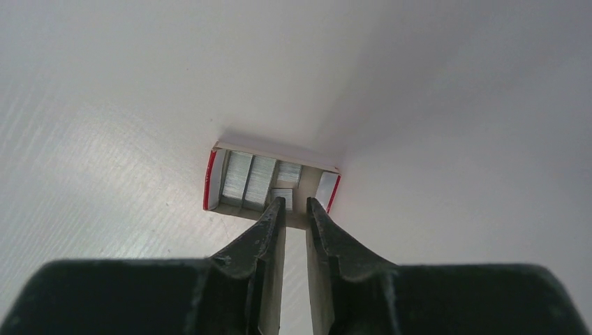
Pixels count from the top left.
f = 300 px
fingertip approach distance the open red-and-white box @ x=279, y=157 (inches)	1
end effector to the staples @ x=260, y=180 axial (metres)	0.02
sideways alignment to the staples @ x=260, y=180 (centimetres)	left 2
